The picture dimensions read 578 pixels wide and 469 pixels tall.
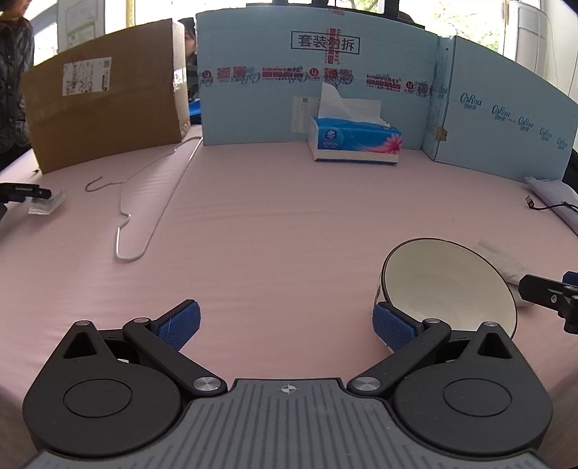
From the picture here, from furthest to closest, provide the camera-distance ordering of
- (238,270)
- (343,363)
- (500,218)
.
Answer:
(500,218) → (238,270) → (343,363)

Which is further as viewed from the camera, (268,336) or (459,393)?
(268,336)

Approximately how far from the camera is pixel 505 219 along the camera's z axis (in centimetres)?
33.9

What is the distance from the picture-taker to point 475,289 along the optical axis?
183 millimetres

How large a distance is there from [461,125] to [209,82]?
50.8cm

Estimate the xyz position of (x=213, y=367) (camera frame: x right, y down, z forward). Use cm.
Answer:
(-5.3, 8.8, 17.1)

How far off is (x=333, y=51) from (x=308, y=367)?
1.674ft

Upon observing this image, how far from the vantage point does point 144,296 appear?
21.6cm

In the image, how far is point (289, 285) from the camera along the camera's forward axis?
234 mm

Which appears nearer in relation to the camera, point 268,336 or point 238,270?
point 268,336

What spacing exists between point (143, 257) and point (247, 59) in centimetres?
39.4

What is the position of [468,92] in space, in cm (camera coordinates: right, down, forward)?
(36.0, -29.9, 38.6)

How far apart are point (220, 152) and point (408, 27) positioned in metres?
0.463

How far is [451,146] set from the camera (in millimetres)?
469

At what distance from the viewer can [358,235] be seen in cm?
29.3

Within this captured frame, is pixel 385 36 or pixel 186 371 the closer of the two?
pixel 186 371

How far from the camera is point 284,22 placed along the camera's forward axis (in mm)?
370

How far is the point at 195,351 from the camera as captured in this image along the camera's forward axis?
7.10 inches

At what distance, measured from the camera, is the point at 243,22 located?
36.2cm

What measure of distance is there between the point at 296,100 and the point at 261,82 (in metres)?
0.076

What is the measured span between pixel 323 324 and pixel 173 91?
1.725 ft

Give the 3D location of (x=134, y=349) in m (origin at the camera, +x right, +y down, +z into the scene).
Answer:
(-0.052, 0.037, 0.077)

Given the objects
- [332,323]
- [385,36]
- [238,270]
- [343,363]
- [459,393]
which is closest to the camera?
[459,393]
